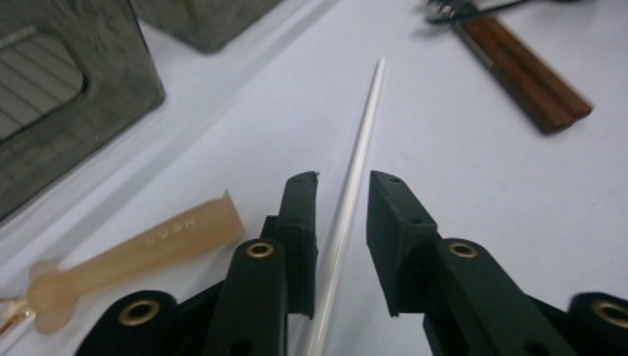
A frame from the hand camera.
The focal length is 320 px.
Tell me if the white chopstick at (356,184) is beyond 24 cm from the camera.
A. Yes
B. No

B

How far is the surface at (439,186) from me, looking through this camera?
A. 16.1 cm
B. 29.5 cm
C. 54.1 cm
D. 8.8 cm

A

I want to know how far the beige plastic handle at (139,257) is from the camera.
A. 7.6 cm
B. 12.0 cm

B

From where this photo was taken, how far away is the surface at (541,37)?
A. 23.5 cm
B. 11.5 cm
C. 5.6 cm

A

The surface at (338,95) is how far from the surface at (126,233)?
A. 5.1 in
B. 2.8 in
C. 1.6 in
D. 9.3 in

A

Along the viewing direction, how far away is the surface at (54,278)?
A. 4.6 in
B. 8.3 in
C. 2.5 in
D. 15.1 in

A

